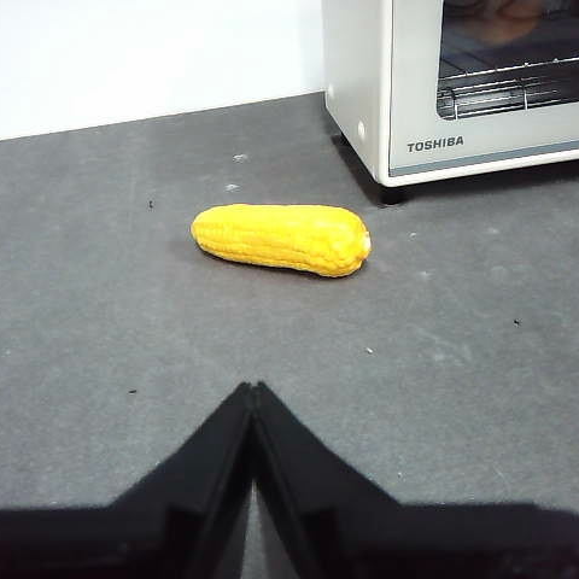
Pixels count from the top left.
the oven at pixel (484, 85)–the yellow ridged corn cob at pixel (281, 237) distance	175 mm
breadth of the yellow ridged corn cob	43 mm
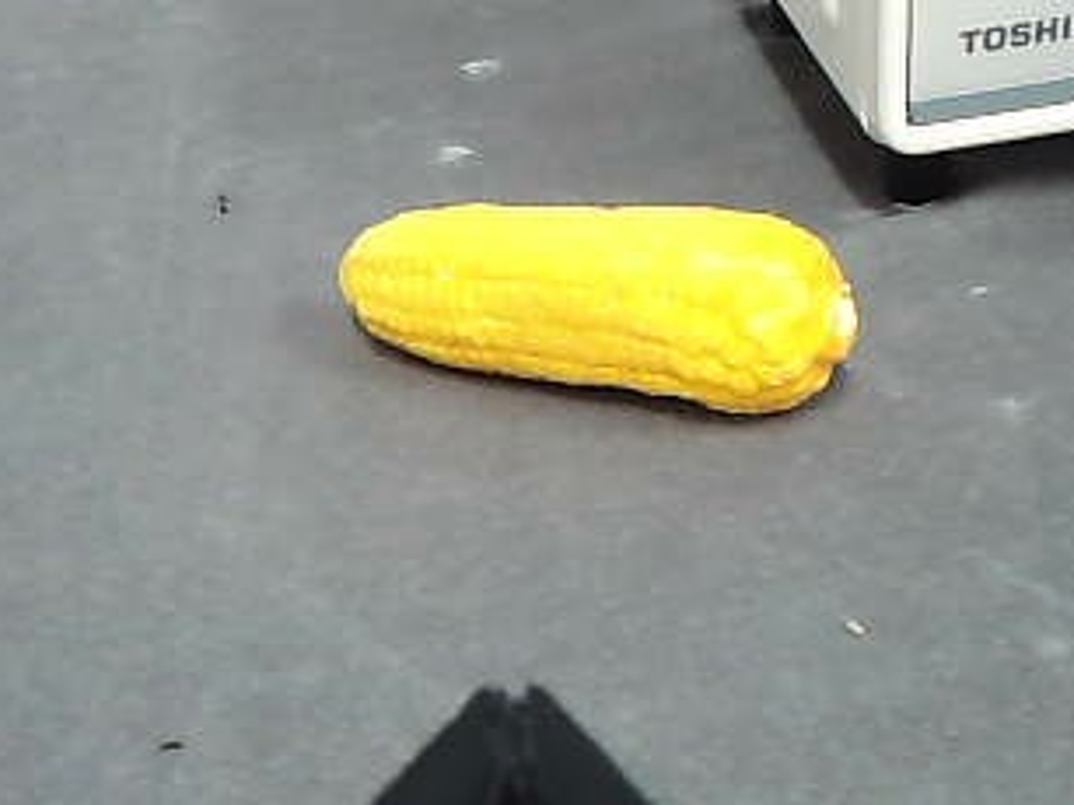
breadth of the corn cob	42 mm
